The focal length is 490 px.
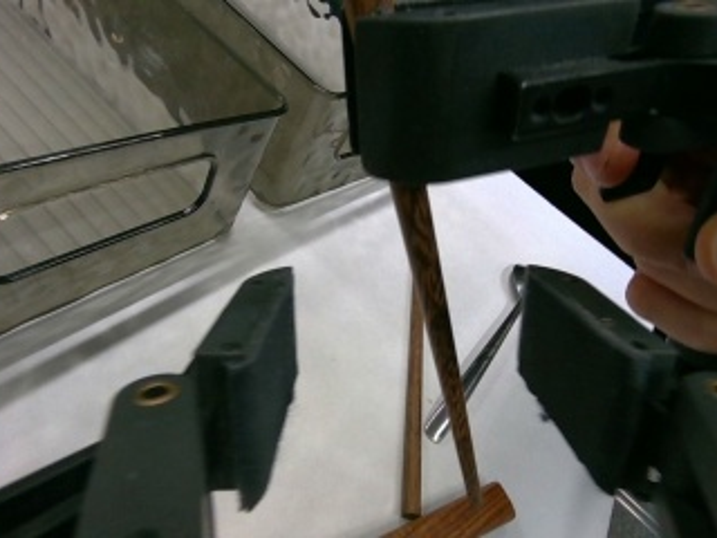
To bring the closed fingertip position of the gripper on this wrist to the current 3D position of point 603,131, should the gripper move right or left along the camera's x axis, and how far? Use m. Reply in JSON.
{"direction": "right", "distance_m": 0.020}

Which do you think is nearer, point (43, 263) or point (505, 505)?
point (43, 263)

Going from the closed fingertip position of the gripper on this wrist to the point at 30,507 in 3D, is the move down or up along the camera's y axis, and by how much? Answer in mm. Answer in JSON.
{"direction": "down", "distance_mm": 27}

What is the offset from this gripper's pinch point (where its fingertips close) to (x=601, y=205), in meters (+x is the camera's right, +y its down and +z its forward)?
(0.048, -0.023, 0.006)

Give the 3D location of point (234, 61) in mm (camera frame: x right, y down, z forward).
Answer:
(-52, -88, 206)

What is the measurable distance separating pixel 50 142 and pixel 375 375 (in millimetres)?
189

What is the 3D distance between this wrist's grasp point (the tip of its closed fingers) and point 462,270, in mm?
215

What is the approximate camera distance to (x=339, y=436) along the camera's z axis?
0.667ft

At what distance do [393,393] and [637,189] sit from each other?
0.156 metres

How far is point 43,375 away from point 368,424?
0.125 metres

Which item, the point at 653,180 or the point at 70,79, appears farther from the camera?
the point at 70,79

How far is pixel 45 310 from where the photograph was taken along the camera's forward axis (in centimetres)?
17.6

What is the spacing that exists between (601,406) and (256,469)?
6.4 centimetres

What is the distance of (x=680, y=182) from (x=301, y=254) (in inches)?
7.31

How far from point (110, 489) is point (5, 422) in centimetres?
12.4

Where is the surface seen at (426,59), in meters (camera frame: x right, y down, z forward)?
(0.007, -0.023, 0.052)

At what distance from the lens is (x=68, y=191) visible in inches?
5.58

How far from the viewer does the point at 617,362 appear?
84 millimetres

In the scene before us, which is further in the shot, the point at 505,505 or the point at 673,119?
the point at 505,505

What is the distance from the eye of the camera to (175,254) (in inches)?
8.76

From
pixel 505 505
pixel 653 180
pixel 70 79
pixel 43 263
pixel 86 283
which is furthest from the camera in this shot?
pixel 70 79

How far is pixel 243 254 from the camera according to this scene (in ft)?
0.794

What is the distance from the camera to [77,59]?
274 millimetres

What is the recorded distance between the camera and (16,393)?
0.524ft

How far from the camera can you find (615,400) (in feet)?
0.276

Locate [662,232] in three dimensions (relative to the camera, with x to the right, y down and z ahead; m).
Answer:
(0.068, -0.008, 0.106)

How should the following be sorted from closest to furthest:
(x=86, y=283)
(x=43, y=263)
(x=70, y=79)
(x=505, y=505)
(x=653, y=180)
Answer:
1. (x=653, y=180)
2. (x=43, y=263)
3. (x=86, y=283)
4. (x=505, y=505)
5. (x=70, y=79)
